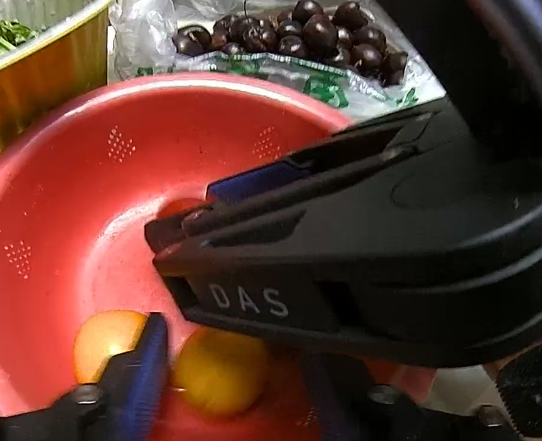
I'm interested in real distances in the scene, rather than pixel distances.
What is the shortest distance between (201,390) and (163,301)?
62mm

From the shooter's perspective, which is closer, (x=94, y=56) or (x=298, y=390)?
(x=298, y=390)

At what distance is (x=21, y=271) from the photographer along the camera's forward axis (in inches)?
5.03

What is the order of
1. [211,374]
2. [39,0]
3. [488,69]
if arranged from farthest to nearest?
[39,0] > [211,374] > [488,69]

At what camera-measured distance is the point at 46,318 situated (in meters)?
0.131

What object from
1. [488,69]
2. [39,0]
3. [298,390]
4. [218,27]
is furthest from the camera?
[218,27]

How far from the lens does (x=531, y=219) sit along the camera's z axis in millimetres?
33

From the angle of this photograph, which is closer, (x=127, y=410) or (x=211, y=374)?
(x=127, y=410)

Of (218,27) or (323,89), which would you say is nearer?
(323,89)

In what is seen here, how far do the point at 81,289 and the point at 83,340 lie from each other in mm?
49

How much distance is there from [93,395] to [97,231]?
0.119 meters

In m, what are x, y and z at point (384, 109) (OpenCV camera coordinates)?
(0.067, -0.065, 0.202)

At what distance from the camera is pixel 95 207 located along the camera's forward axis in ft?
0.569

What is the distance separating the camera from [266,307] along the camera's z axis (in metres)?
0.063

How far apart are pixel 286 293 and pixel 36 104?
0.511ft

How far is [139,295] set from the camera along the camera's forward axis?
0.528ft

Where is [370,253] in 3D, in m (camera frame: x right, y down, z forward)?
(0.012, 0.004, 0.045)

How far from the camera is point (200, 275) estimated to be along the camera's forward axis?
72mm

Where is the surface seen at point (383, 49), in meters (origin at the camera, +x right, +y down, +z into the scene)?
(0.100, -0.147, 0.284)

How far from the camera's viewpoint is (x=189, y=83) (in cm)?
18.0

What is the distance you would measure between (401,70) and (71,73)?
234 mm

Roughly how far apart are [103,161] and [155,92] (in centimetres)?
4.4

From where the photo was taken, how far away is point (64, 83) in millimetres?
152
